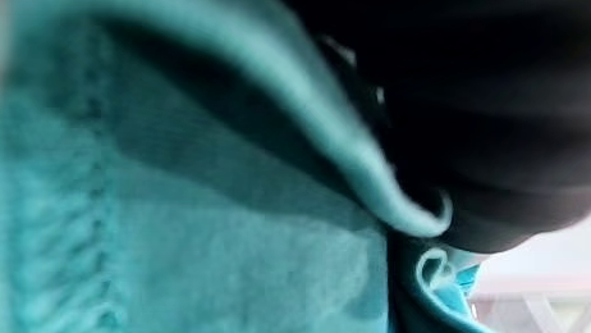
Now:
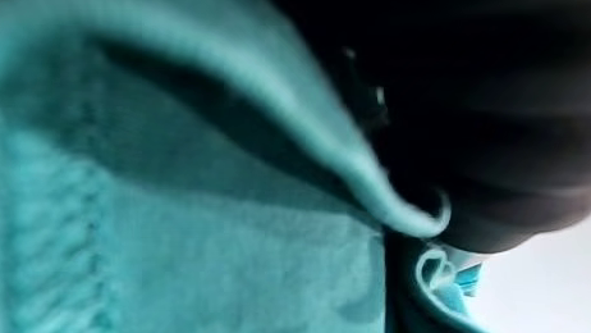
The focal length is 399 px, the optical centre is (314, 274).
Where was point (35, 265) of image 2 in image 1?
moved
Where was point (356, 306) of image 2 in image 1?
moved
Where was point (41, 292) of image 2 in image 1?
moved
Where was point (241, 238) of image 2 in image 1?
moved
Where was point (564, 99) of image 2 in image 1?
on the gripper
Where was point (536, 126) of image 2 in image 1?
on the gripper
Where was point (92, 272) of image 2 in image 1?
moved
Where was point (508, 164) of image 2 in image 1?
on the gripper
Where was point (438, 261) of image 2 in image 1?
on the gripper
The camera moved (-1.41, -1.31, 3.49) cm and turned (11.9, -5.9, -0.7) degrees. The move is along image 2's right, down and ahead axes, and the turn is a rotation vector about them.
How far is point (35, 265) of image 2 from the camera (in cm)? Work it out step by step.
Match in image 1: it moved, so can't triangulate
Depth ≈ 6.1 cm
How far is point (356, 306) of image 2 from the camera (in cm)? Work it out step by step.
Match in image 1: it moved, so can't triangulate
Depth ≈ 7.6 cm
